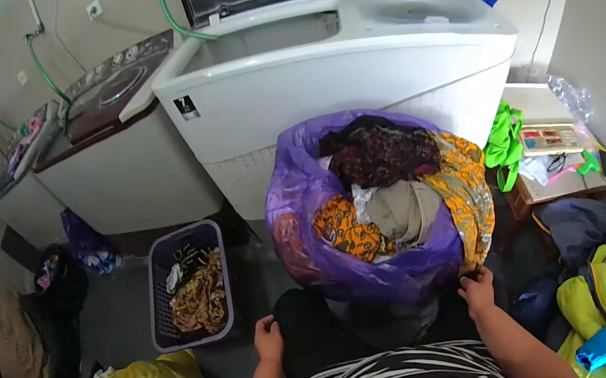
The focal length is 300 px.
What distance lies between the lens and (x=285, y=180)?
73.2 centimetres

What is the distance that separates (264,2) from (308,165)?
0.713m

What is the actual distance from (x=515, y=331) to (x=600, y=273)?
1.476ft

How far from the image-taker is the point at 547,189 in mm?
738

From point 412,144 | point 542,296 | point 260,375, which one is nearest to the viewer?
point 260,375

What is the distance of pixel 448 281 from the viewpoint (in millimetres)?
649

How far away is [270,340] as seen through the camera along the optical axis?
22.09 inches

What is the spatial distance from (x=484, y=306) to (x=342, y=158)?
1.363 feet

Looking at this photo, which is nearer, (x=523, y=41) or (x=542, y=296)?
(x=542, y=296)

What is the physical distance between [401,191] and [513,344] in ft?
1.189

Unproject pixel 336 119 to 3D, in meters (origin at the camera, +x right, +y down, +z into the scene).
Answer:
(0.073, -0.163, 0.681)

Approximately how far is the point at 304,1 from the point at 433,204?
803 mm

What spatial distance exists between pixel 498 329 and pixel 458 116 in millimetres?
585

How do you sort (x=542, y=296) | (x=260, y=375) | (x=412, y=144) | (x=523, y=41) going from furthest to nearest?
(x=523, y=41) → (x=542, y=296) → (x=412, y=144) → (x=260, y=375)

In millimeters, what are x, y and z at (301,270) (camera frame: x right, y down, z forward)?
(-8, 188, 673)

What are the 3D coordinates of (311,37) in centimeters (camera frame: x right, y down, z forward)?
(0.7, -63.0, 113.2)

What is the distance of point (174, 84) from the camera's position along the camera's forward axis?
2.285 feet

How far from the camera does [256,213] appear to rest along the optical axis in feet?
3.711

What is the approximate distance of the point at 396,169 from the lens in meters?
0.567

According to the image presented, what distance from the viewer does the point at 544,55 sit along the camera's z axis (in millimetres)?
1044

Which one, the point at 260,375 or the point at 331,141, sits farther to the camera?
the point at 331,141

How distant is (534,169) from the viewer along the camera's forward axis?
0.787 metres
